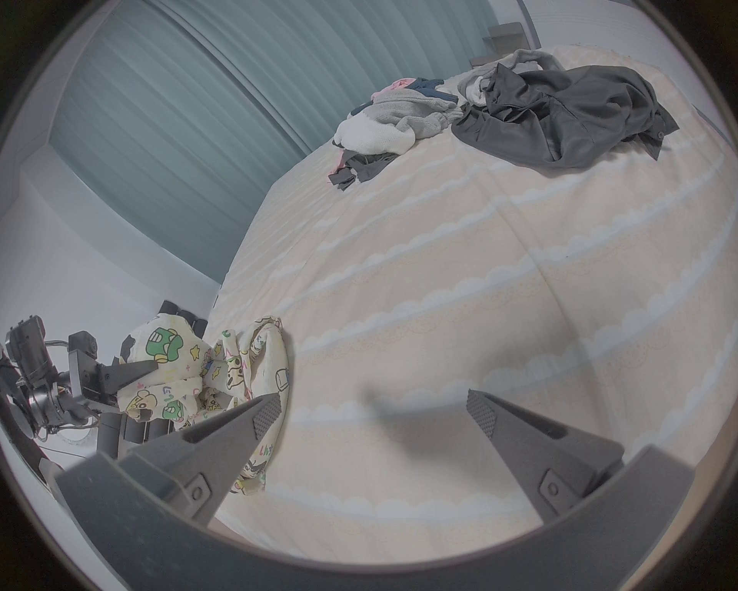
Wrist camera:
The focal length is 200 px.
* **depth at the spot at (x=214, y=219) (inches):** 54.2
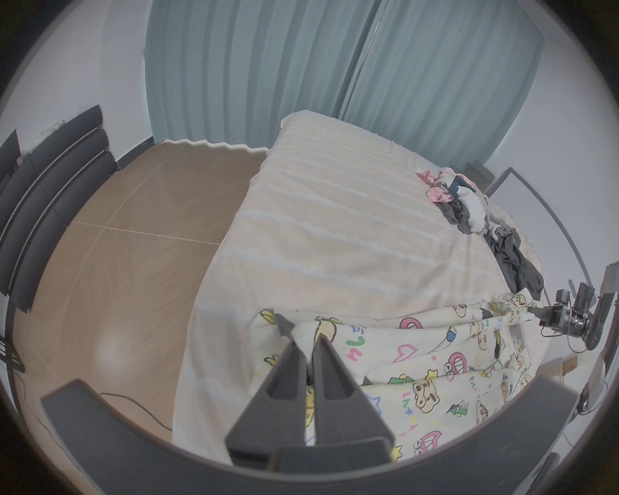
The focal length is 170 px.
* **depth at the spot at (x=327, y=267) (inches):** 8.7
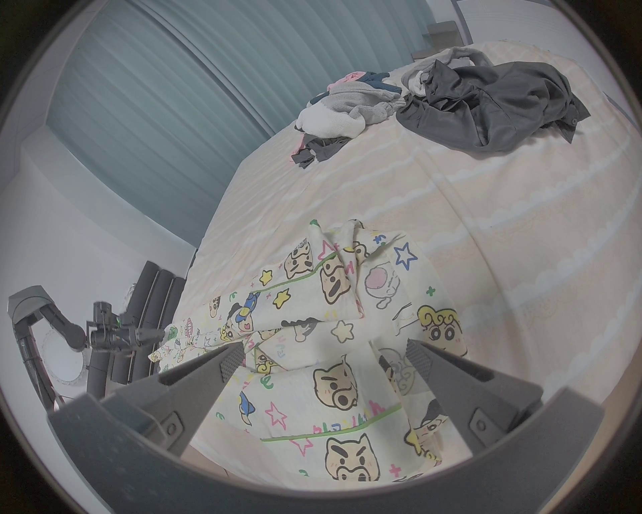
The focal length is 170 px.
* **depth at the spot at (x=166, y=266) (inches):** 59.2
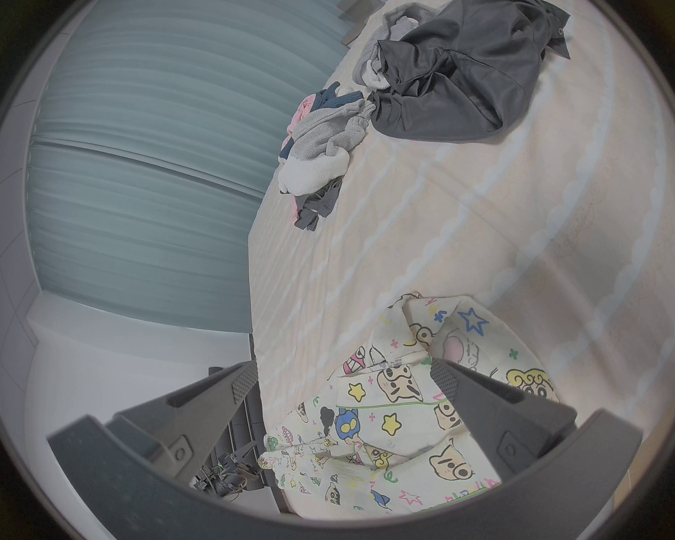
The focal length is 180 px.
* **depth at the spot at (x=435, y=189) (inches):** 7.5
